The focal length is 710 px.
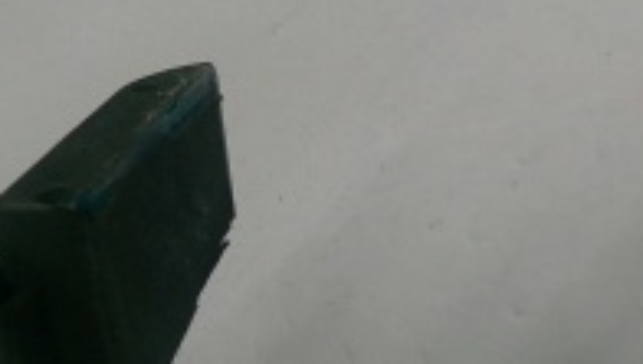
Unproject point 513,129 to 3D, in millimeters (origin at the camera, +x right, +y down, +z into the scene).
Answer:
(49, -13, 177)

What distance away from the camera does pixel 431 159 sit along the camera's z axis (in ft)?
0.590

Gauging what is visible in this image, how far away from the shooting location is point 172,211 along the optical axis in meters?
0.093

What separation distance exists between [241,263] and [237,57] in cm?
7.4

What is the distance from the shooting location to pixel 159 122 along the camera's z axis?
0.301 ft

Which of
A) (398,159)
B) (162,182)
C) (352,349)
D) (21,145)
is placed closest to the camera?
(162,182)

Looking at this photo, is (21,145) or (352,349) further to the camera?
(21,145)

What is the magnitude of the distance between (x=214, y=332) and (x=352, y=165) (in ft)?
0.174

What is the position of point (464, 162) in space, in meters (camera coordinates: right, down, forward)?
(0.036, -0.005, 0.176)

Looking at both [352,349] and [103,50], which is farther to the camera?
[103,50]

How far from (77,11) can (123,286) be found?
208 mm

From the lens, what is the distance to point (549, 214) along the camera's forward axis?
0.160 m

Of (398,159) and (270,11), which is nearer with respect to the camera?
(398,159)

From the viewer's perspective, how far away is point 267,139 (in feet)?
0.661

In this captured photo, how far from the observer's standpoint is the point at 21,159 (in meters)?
0.229

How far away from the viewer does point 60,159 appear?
3.33 inches

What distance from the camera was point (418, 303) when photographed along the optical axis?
15.9 cm

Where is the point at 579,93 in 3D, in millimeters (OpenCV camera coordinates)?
(67, -23, 176)

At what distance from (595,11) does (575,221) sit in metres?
0.069

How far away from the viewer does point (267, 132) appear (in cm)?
20.3

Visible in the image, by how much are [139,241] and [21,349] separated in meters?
0.016

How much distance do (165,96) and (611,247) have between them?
10.2 centimetres

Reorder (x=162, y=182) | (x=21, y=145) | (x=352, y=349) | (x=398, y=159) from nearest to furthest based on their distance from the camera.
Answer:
(x=162, y=182) < (x=352, y=349) < (x=398, y=159) < (x=21, y=145)
